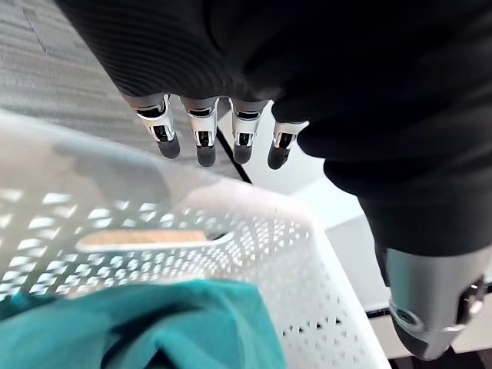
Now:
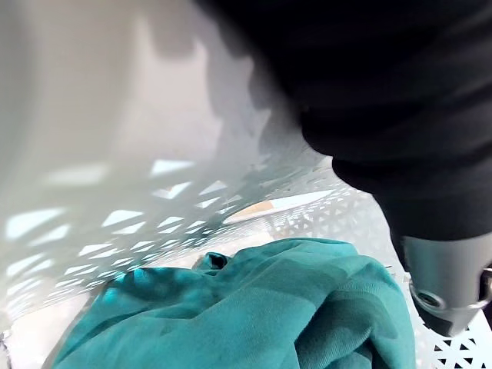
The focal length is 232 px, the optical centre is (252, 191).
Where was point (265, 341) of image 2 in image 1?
out of view
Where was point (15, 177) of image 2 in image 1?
out of view
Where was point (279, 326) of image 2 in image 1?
out of view
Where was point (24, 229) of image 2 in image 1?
out of view
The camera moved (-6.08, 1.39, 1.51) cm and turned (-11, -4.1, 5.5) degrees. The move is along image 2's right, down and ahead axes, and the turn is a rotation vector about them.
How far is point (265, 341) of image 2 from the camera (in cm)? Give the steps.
In image 1: out of view, so can't triangulate
Estimated depth ≈ 8.9 cm
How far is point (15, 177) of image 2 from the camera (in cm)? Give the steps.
In image 1: out of view, so can't triangulate
Estimated depth ≈ 4.7 cm
